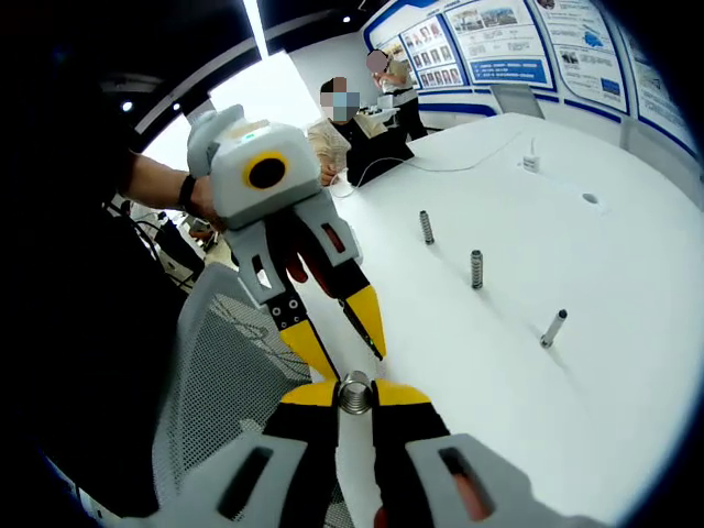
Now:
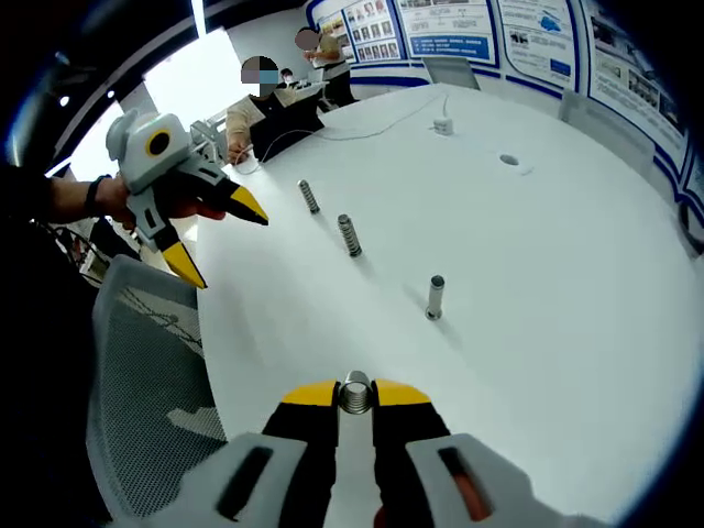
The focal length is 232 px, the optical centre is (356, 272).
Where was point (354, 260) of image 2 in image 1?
[476, 292]
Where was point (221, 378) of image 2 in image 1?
hidden
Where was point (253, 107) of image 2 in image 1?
[334, 130]
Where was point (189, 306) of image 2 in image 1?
hidden
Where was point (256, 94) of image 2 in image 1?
[332, 117]
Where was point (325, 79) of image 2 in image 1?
[395, 106]
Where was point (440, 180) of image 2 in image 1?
[538, 219]
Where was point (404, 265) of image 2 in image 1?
[520, 299]
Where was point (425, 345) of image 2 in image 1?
[539, 371]
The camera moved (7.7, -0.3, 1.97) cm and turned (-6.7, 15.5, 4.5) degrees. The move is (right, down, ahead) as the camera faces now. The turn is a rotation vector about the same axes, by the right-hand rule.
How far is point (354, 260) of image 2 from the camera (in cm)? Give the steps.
Match in image 1: (476, 292)
Lens distortion: too large to triangulate
Depth by eye ≈ 27.7 cm
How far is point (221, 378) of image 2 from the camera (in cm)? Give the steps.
Match in image 1: hidden, so can't triangulate
Depth by eye ≈ 22.0 cm
